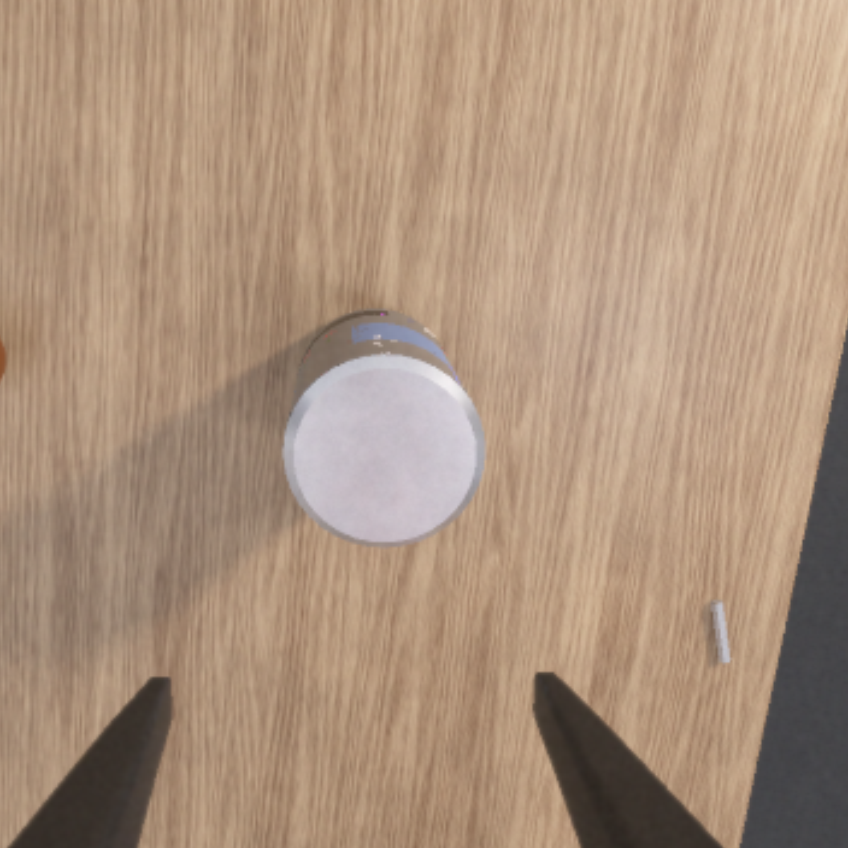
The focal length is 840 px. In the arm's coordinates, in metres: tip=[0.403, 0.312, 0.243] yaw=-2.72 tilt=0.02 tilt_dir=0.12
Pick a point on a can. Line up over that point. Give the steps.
Can: pixel (381, 432)
Going straight down, the gripper lands at: (348, 442)
Offset right in the picture ≈ 0.011 m
Offset up in the picture ≈ 0.004 m
Picture right, in the arm's axes = (cos(yaw), sin(yaw)) = (cos(-2.72), sin(-2.72)) = (-0.912, -0.409)
Picture up, in the arm's axes = (-sin(yaw), cos(yaw)) = (0.409, -0.912)
Move = offset right × picture right + offset up × picture up = 0.011 × (-0.912, -0.409) + 0.004 × (0.409, -0.912) = (-0.008, -0.008) m
Goal = tip + move = (0.403, 0.312) + (-0.008, -0.008) = (0.395, 0.304) m
Distance to move = √((-0.008)² + (-0.008)²) = 0.011 m
Lined up already (within 0.02 m)? 0.011 < 0.02, so yes
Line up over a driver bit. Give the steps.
Driver bit: pixel (721, 632)
Going straight down, the gripper lands at: (348, 442)
Offset right in the picture ≈ 0.191 m
Offset up in the picture ≈ -0.138 m
Picture right, in the arm's axes = (cos(yaw), sin(yaw)) = (cos(-2.72), sin(-2.72)) = (-0.912, -0.409)
Picture up, in the arm's axes = (-sin(yaw), cos(yaw)) = (0.409, -0.912)
Move = offset right × picture right + offset up × picture up = 0.191 × (-0.912, -0.409) + (-0.138) × (0.409, -0.912) = (-0.231, 0.048) m
Goal = tip + move = (0.403, 0.312) + (-0.231, 0.048) = (0.172, 0.360) m
Distance to move = √((-0.231)² + 0.048²) = 0.236 m
Lined up already (within 0.02 m)? 0.236 ≥ 0.02, so no
